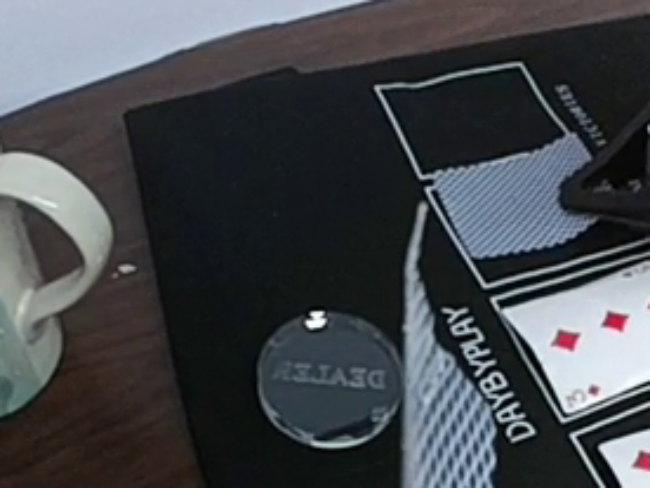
Point (x=210, y=36) is at a depth of 52.9 cm.
The z-distance from the camera to point (x=236, y=76) is 49.3 cm.
From the viewpoint of this photo, point (x=125, y=434) is 31.8 cm away.
Measured from the camera, point (x=279, y=147) is 42.0 cm away.
The estimated depth of point (x=535, y=437) from the camera is 30.4 cm.
